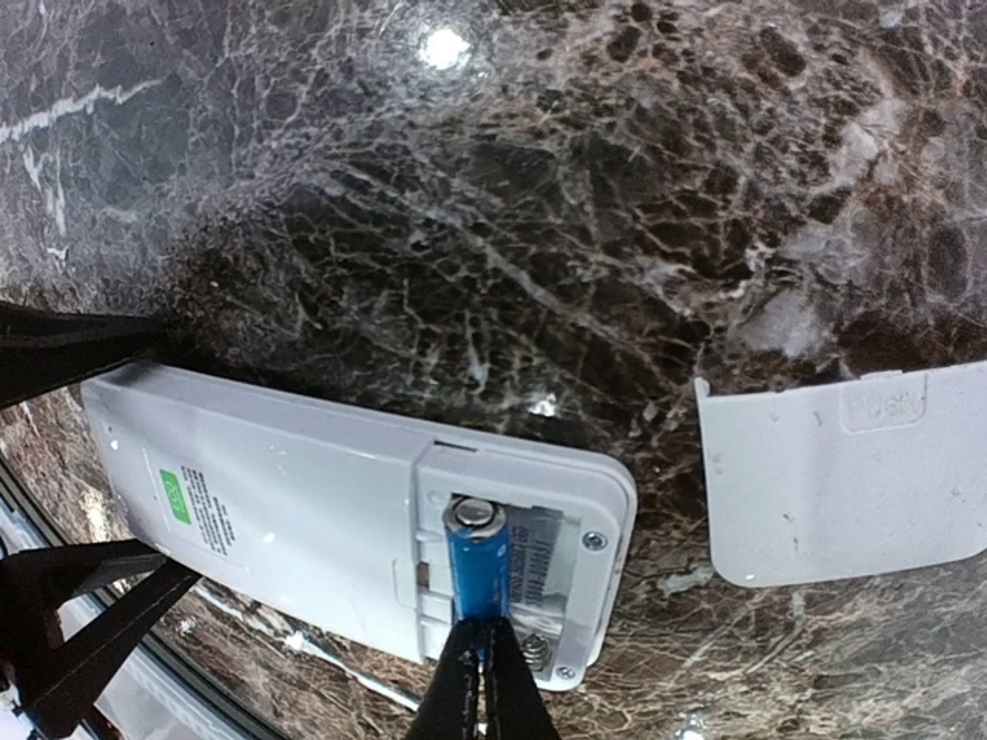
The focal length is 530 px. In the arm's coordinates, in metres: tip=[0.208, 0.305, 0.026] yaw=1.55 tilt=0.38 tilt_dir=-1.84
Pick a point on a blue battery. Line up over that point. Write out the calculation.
Blue battery: pixel (478, 532)
Going straight down, the gripper lands at: (506, 590)
Error right in the picture ≈ 0.000 m
Error up in the picture ≈ 0.030 m
Picture right, in the arm's axes = (cos(yaw), sin(yaw)) = (cos(1.55), sin(1.55)) = (0.021, 1.000)
Picture up, in the arm's axes = (-sin(yaw), cos(yaw)) = (-1.000, 0.021)
Move = error right · picture right + error up · picture up = 0.000 · (0.021, 1.000) + 0.030 · (-1.000, 0.021) = (-0.030, 0.001) m
New position = tip + move = (0.208, 0.305) + (-0.030, 0.001) = (0.178, 0.306) m
Distance to move = √((-0.030)² + 0.001²) = 0.030 m
Lined up before moving (within 0.02 m)? 0.030 ≥ 0.02, so no
